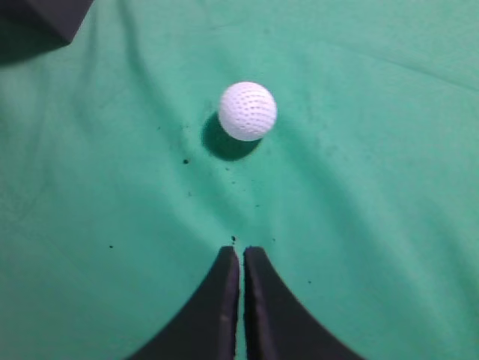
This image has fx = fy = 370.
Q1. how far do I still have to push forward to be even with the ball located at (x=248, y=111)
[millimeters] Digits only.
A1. 133

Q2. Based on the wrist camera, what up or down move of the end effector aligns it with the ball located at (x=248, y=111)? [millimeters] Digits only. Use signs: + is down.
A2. -7

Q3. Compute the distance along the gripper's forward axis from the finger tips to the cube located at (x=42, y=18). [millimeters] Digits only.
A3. 184

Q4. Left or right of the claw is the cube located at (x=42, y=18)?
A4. left

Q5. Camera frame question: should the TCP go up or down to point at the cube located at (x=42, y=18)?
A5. up

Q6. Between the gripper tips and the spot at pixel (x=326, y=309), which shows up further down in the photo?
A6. the spot at pixel (x=326, y=309)

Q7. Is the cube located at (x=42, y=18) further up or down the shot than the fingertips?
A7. up

